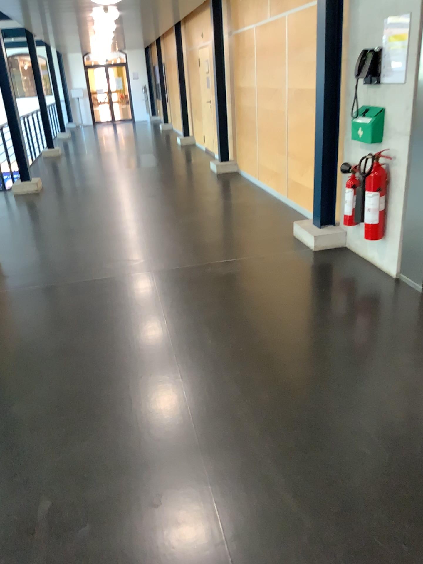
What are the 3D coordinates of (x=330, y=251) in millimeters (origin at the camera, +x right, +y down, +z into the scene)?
(1079, -222, 4227)

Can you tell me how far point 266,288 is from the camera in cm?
357

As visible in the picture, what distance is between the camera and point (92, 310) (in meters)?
3.40

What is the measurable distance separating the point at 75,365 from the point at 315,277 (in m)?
1.95

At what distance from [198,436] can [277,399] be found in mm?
460

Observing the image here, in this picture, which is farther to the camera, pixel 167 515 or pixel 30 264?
pixel 30 264

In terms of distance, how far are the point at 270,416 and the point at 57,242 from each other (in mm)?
3387

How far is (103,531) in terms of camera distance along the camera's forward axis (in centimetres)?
172

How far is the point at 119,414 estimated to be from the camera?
2322mm

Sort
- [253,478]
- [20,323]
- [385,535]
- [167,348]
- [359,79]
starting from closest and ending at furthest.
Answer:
[385,535], [253,478], [167,348], [20,323], [359,79]

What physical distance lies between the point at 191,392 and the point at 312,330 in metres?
0.94

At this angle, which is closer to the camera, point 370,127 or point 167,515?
point 167,515

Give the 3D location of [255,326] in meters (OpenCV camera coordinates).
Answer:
(0.29, 0.33, 3.04)

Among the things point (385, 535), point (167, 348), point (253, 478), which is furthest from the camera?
point (167, 348)

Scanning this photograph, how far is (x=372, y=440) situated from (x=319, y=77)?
3173mm

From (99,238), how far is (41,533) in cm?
350

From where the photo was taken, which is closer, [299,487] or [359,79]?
[299,487]

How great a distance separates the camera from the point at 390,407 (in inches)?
87.9

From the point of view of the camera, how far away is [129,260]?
14.1ft

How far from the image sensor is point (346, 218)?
4.03 meters

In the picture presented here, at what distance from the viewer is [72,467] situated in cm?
201

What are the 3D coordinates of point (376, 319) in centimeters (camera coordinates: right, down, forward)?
(107, 28, 302)

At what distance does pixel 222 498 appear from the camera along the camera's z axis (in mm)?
1820
